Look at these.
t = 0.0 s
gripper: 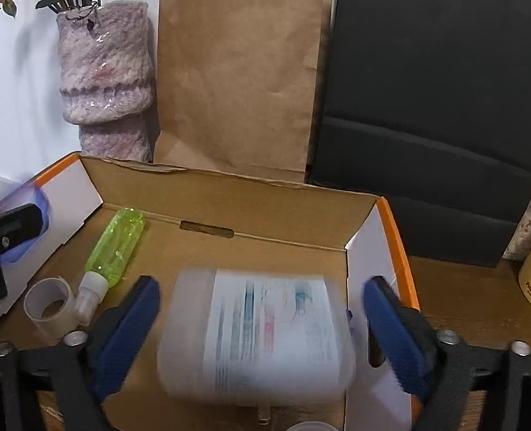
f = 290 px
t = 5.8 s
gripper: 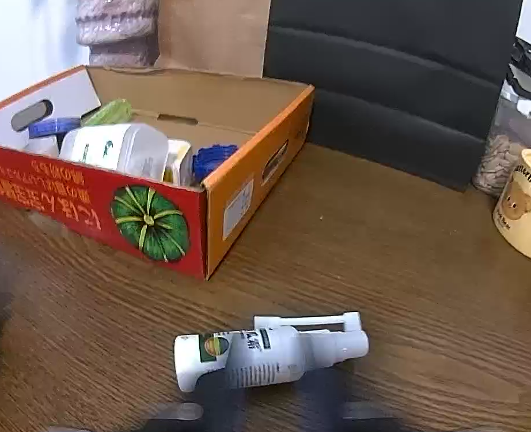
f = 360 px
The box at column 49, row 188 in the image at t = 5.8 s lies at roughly 220 millimeters from the camera.
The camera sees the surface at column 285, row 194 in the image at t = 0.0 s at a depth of 251 millimeters.
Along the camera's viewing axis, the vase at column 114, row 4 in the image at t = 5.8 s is 396 millimeters out.
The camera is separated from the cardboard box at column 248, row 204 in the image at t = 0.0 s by 265 millimeters.
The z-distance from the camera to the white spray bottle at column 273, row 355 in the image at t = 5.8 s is 137 millimeters.
